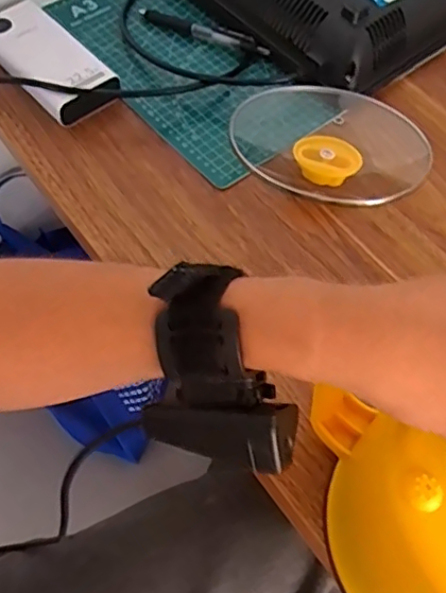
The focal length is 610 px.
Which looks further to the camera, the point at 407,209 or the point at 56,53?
the point at 56,53

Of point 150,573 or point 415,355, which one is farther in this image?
point 150,573

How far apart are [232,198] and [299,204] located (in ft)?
0.191

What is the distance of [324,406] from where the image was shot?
0.392 meters

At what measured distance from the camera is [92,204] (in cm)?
51.4

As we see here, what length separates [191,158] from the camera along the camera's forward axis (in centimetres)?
54.6

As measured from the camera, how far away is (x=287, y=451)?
0.927 feet

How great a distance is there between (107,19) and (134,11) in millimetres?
29

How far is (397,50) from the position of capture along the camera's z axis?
0.575 meters

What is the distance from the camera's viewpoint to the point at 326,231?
0.507 metres

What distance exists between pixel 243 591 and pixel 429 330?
288 mm

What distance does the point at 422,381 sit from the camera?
244 millimetres

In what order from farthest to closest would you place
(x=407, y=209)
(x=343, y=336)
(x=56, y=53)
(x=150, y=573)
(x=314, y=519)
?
(x=56, y=53) → (x=407, y=209) → (x=150, y=573) → (x=314, y=519) → (x=343, y=336)

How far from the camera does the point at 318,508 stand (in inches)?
15.39

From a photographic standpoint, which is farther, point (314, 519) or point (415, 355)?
point (314, 519)

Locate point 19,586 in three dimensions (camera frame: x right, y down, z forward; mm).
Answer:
(-155, 220, 463)

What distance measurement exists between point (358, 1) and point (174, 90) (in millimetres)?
182

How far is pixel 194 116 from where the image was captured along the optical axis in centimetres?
56.3

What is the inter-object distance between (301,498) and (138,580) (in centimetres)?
14.5

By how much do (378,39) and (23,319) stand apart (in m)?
0.442

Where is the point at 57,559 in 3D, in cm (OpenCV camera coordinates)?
(-13.0, 20.7, 47.8)

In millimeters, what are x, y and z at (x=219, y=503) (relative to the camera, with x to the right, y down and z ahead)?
(-3, 161, 475)

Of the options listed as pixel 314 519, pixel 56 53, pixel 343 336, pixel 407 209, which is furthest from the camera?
pixel 56 53
